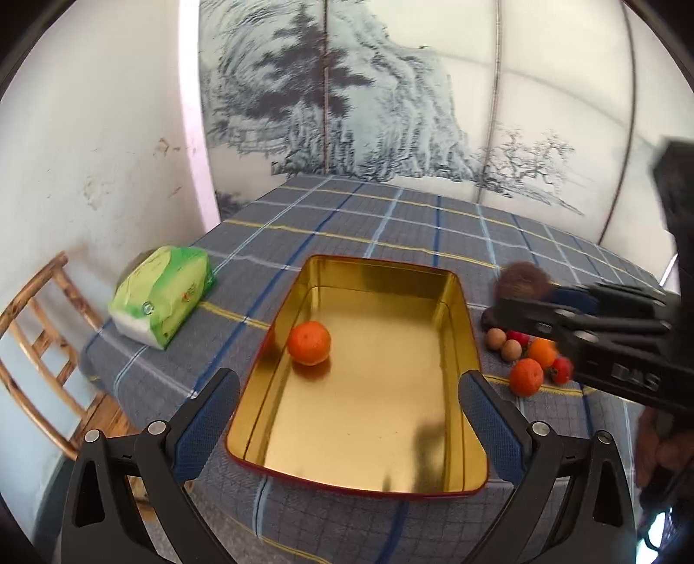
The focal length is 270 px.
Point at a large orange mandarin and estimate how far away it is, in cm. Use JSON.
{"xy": [309, 339], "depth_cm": 23.2}
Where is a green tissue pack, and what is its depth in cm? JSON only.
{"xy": [148, 308], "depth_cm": 23.7}
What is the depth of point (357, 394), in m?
0.227
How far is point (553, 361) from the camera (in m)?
0.221
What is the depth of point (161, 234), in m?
0.816
